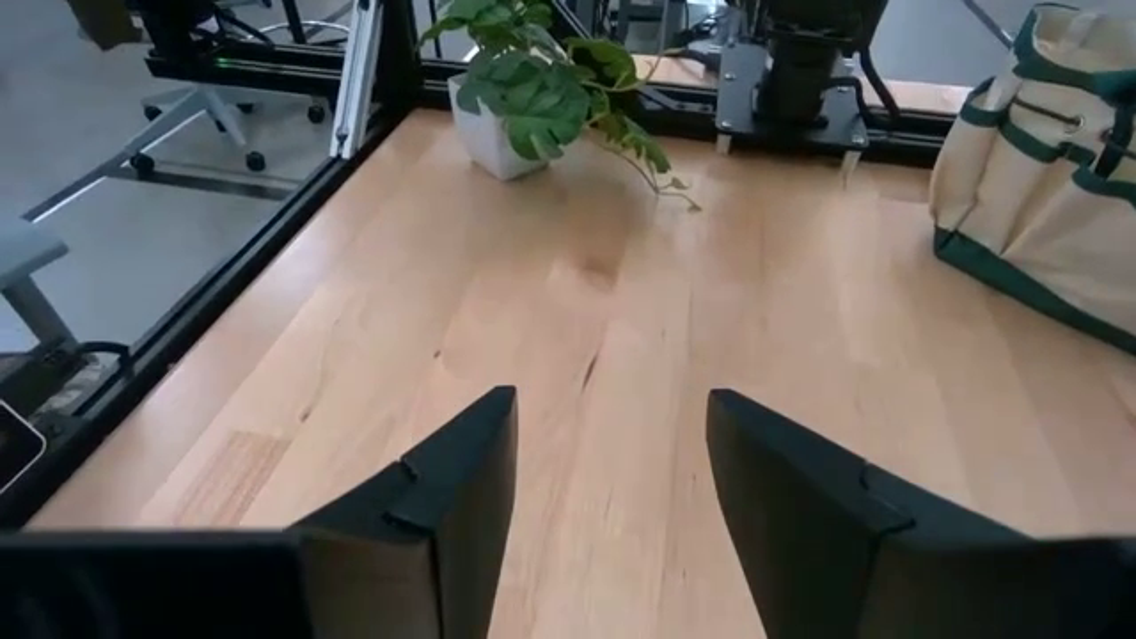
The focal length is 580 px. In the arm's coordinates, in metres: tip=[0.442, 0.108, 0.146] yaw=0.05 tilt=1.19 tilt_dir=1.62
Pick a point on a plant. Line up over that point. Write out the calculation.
Plant: pixel (554, 86)
Spot straight below the gripper: below the image
Gap right in the image ≈ -0.020 m
Gap up in the image ≈ 0.310 m
Image right, in the arm's axes = (cos(yaw), sin(yaw)) = (cos(0.05), sin(0.05)) = (0.999, 0.050)
Image up, in the arm's axes = (-sin(yaw), cos(yaw)) = (-0.050, 0.999)
Move = gap right * image right + gap up * image up = -0.020 * (0.999, 0.050) + 0.310 * (-0.050, 0.999) = (-0.035, 0.309) m
Goal = tip + move = (0.442, 0.108) + (-0.035, 0.309) = (0.407, 0.417) m
Distance to move = sqrt((-0.035)^2 + 0.309^2) = 0.311 m
Already lined up (within 0.02 m)? 0.311 >= 0.02, so no
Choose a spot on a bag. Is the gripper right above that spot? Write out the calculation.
Bag: pixel (1035, 167)
Spot straight below the gripper: below the image
Gap right in the image ≈ 0.258 m
Gap up in the image ≈ 0.231 m
Image right, in the arm's axes = (cos(yaw), sin(yaw)) = (cos(0.05), sin(0.05)) = (0.999, 0.050)
Image up, in the arm's axes = (-sin(yaw), cos(yaw)) = (-0.050, 0.999)
Move = gap right * image right + gap up * image up = 0.258 * (0.999, 0.050) + 0.231 * (-0.050, 0.999) = (0.246, 0.244) m
Goal = tip + move = (0.442, 0.108) + (0.246, 0.244) = (0.688, 0.352) m
Distance to move = sqrt(0.246^2 + 0.244^2) = 0.346 m
Lined up (within 0.02 m)? 0.346 >= 0.02, so no
